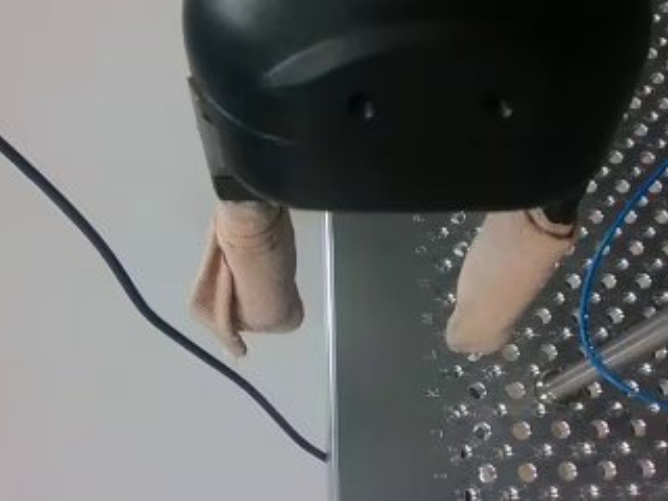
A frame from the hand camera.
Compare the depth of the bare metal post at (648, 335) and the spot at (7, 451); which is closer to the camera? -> The bare metal post at (648, 335) is closer to the camera.
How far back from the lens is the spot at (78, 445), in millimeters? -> It's about 315 millimeters away.
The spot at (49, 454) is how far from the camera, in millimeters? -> 313 millimeters from the camera.
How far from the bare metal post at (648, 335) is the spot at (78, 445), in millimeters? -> They're about 264 millimeters apart.
